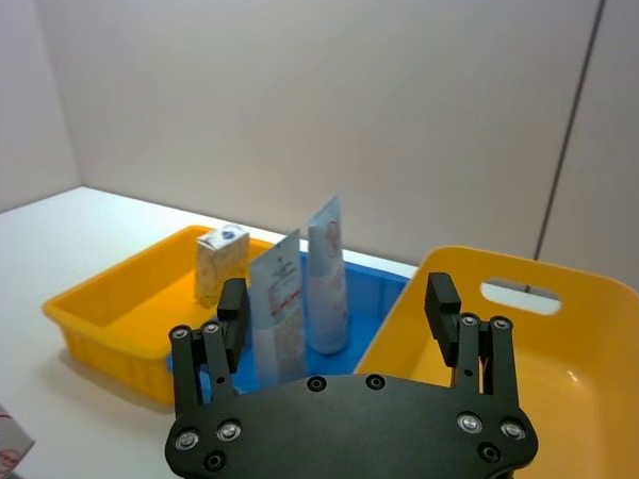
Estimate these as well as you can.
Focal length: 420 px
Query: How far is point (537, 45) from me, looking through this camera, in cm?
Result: Approximately 42.4 centimeters.
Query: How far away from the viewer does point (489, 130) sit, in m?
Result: 0.482 meters or so.
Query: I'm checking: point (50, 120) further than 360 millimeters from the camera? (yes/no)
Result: yes
